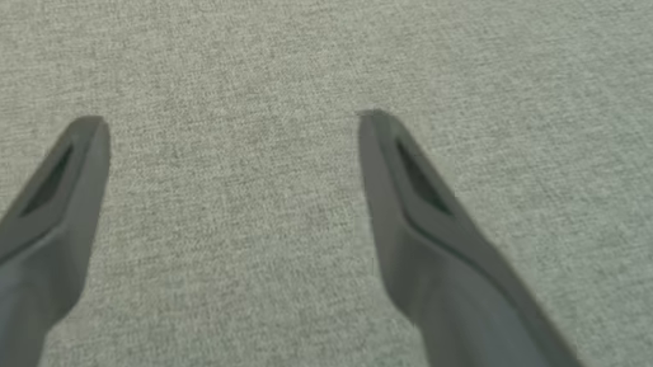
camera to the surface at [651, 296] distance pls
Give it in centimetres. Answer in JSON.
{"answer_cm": 17.7}
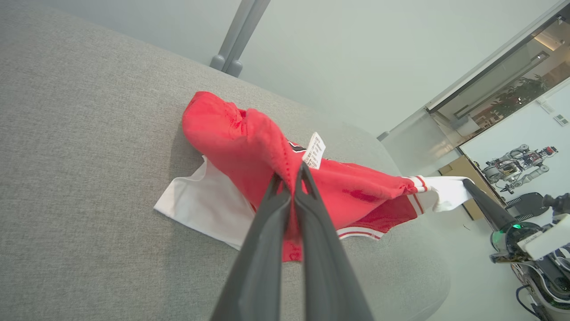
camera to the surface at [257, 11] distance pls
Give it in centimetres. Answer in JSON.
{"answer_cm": 63.2}
